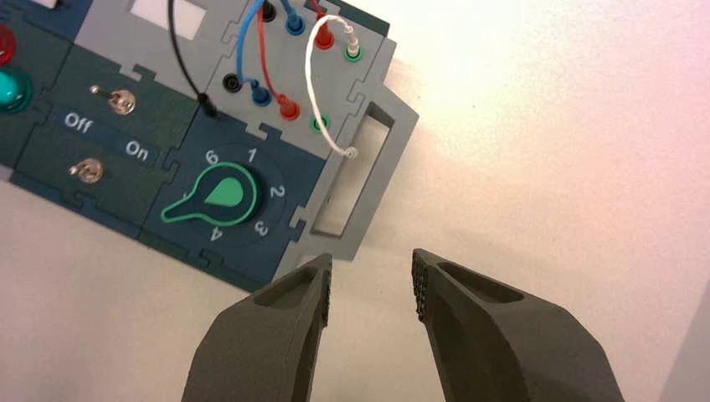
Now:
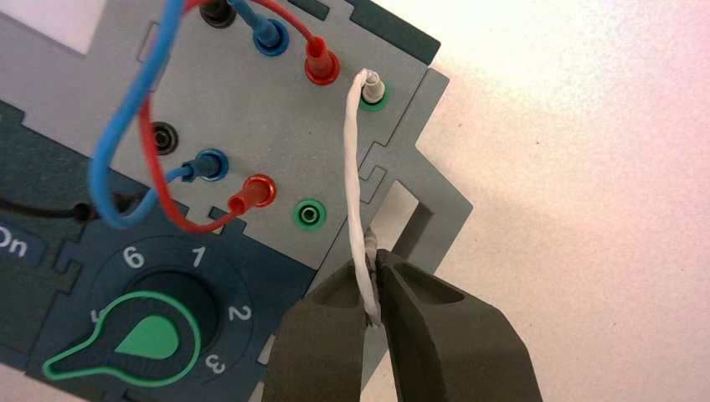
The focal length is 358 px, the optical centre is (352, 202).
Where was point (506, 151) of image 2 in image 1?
[453, 113]
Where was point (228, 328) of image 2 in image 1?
[270, 203]
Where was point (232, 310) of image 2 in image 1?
[272, 189]
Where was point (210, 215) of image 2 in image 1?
[260, 128]
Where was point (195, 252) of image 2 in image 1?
[250, 152]
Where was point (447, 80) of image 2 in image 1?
[395, 44]
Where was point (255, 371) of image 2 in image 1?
[287, 233]
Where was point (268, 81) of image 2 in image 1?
[294, 49]
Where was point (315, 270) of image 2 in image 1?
[324, 161]
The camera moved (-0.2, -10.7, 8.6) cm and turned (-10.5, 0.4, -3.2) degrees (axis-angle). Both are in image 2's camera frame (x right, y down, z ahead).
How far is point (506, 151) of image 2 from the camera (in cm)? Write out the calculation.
In image 1: (453, 113)
Lens distortion: small
Corrected for the turn = (453, 113) rotated by (10.5, -0.4, 3.2) degrees = (464, 46)
Disparity in y = 46 - 151 = -105 px
Pixels from centre = 46 - 202 = -156 px
Depth = (focal length * move down - pixels from centre * move ahead) / disparity = (358 * (-10.7) - (-156) * 8.6) / (-105) = (-3830.6 - (-1341.6)) / (-105) = -2489 / (-105) = 23.7 cm
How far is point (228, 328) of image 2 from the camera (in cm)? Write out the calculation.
In image 1: (270, 203)
Lens distortion: small
Corrected for the turn = (270, 203) rotated by (10.5, -0.4, 3.2) degrees = (268, 132)
Disparity in y = 132 - 328 = -196 px
Pixels from centre = 132 - 202 = -70 px
Depth = (focal length * move down - pixels from centre * move ahead) / disparity = (358 * (-10.7) - (-70) * 8.6) / (-196) = (-3830.6 - (-602)) / (-196) = -3228.6 / (-196) = 16.5 cm
